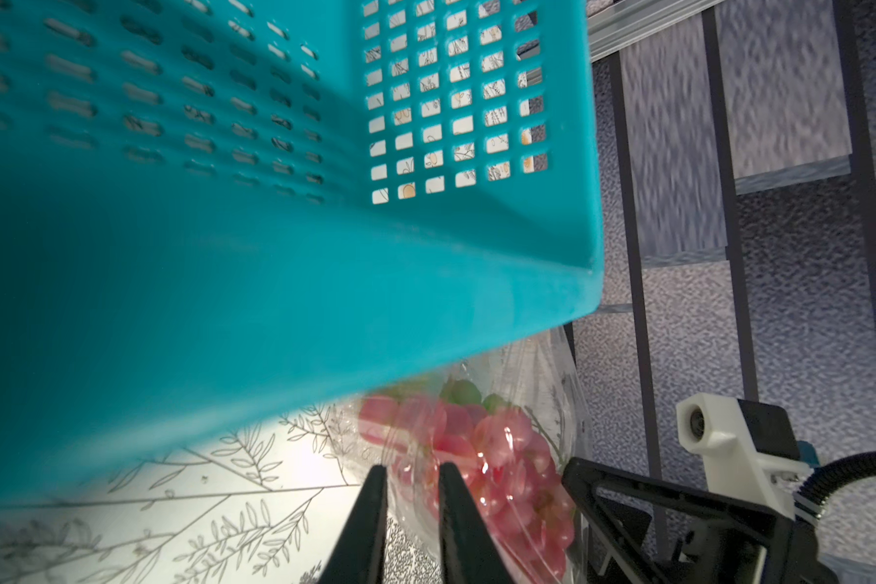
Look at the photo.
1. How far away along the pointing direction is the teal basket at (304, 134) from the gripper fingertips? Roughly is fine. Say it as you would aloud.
nine centimetres
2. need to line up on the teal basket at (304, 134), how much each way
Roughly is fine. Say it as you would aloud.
left: five centimetres / up: eight centimetres
